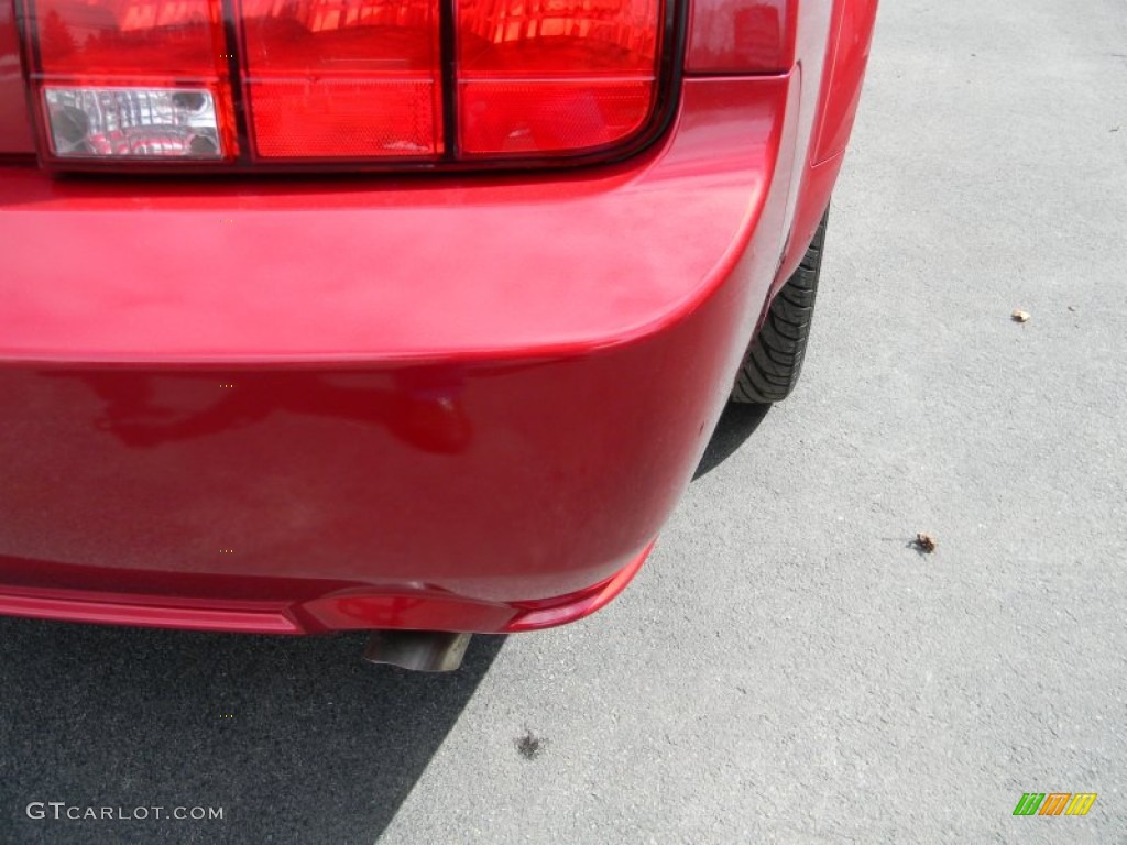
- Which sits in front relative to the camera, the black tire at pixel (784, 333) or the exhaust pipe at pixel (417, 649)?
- the exhaust pipe
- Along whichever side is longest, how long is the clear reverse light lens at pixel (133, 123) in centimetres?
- 11.6 cm
